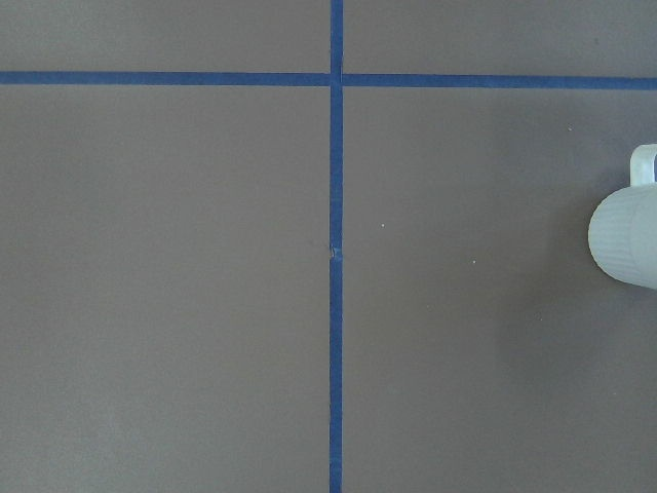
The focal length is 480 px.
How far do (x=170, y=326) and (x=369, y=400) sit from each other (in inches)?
6.56

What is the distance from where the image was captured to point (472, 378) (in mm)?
381

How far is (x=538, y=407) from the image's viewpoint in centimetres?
38.3

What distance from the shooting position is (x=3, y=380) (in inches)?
14.65

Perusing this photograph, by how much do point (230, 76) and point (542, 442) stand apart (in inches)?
14.99

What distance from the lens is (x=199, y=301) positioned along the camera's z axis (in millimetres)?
374

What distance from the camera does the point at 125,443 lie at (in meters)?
0.376

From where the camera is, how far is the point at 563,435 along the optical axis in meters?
0.385

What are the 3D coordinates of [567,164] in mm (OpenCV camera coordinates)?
(188, -67, 376)

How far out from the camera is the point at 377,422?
0.381 metres

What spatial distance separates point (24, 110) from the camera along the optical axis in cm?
36.5

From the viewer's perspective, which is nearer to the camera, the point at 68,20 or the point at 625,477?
the point at 68,20

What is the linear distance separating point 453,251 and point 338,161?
0.114 m

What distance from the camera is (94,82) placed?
0.365 m

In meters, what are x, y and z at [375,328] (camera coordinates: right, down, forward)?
(0.037, 0.062, 0.378)

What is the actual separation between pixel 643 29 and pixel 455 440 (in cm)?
35.8

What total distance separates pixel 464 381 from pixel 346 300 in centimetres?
11.5

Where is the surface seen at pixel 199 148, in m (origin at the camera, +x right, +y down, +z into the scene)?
(-0.100, -0.078, 0.369)

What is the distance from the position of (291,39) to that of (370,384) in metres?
0.276
